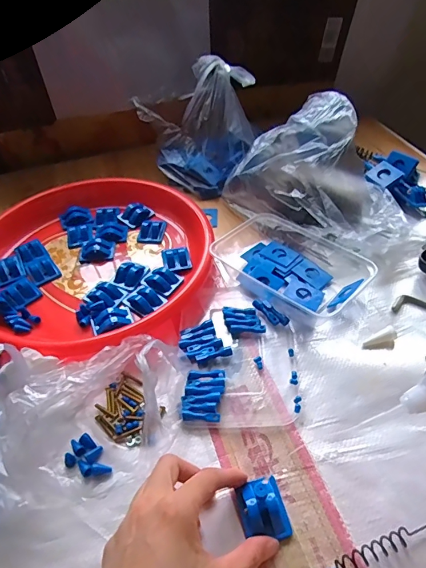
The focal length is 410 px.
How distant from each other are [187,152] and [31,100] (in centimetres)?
28.4

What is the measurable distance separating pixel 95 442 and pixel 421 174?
0.574 m

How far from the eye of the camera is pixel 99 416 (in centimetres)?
38.3

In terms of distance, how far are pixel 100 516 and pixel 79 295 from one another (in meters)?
0.251

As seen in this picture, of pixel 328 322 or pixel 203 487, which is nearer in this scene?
pixel 203 487

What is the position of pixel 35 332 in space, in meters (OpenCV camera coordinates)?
(-0.196, 0.054, 0.454)

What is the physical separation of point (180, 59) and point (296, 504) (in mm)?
679

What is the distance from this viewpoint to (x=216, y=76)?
0.575 meters

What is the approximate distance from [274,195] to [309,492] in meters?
0.337

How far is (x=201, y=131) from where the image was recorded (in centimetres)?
60.3

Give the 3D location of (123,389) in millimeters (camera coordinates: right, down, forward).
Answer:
(-87, 103, 404)

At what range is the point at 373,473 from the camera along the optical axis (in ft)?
1.107

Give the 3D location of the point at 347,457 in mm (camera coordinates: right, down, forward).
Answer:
(113, 146, 348)

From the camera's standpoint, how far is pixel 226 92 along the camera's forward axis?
1.898 feet

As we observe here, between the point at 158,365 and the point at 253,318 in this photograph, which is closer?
the point at 158,365

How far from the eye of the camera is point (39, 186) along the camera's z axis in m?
0.678

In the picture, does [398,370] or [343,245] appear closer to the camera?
[398,370]

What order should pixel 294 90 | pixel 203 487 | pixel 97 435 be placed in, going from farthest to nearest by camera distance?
pixel 294 90
pixel 97 435
pixel 203 487

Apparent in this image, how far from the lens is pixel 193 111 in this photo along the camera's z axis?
1.989 feet

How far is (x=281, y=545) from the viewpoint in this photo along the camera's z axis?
304 mm

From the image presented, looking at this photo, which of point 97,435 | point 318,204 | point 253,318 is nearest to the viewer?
point 97,435

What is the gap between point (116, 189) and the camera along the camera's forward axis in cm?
60.6

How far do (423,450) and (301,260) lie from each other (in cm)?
24.1
